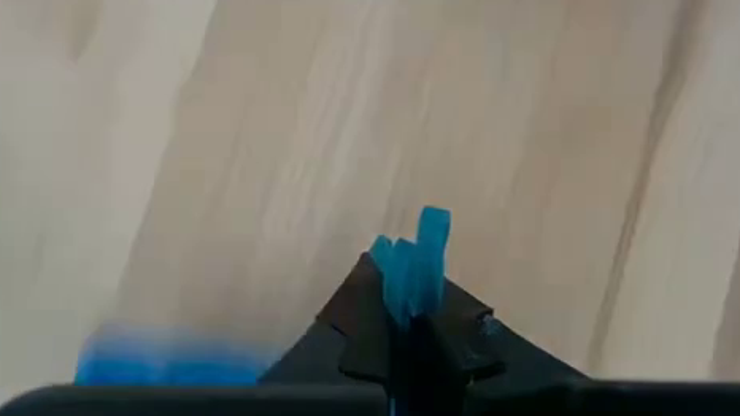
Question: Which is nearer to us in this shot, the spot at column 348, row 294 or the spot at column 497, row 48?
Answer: The spot at column 348, row 294

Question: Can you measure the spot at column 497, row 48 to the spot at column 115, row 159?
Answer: Around 6.5 inches

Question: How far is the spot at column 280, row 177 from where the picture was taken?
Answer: Around 8.2 inches

